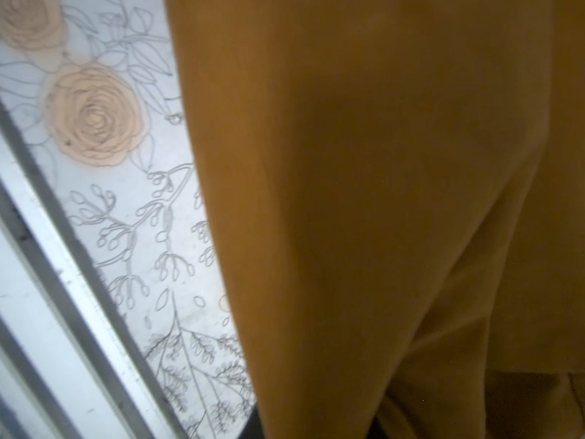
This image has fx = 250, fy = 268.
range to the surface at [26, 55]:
10.9 centimeters
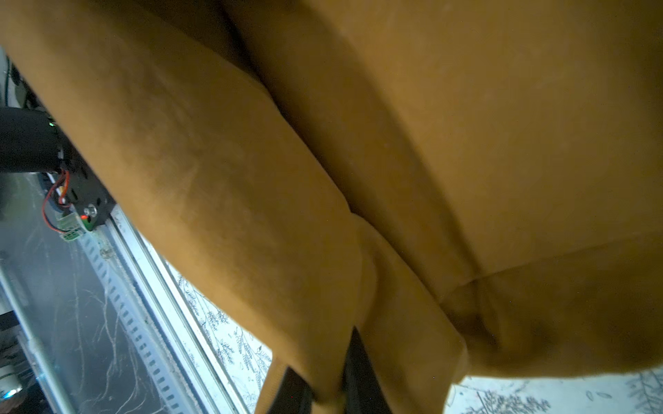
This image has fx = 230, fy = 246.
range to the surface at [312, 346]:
6.5 centimeters
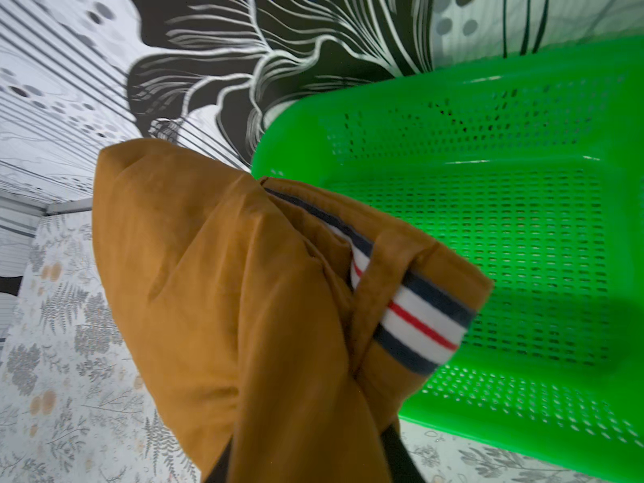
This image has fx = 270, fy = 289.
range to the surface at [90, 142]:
40.8 centimeters
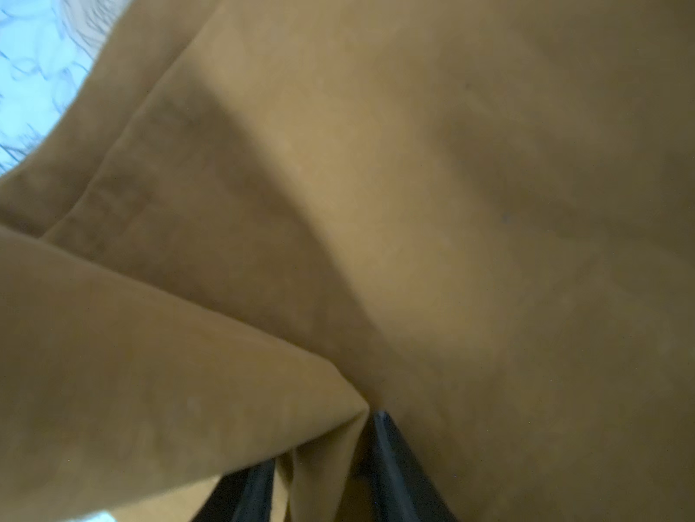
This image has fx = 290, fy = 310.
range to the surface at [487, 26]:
9.3 centimeters
